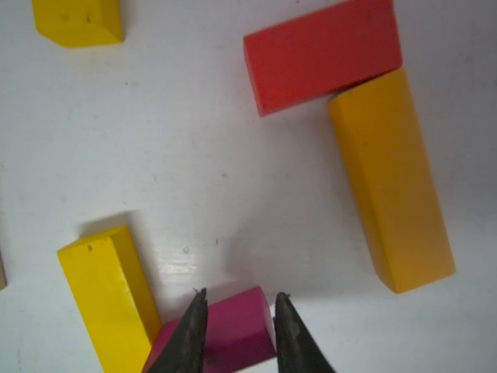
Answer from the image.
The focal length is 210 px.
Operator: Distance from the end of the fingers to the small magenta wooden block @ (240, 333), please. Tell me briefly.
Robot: Something like 1.0cm.
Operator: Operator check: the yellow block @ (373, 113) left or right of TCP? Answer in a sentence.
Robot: That's right.
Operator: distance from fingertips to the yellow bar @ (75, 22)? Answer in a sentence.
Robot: I estimate 13.4cm.
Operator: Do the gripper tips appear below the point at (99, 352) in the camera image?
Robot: No.
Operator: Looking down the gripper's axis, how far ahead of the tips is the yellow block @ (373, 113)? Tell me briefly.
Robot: Around 3.0cm forward.
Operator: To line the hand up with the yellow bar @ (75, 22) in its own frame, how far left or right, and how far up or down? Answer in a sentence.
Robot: It's 7.1cm left and 10.6cm up in the gripper's frame.
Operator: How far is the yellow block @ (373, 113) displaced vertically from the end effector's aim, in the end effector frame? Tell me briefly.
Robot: 7.4cm up in the wrist view.
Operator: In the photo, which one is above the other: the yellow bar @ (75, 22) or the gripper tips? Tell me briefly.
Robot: The yellow bar @ (75, 22) appears above the gripper tips in the photo.
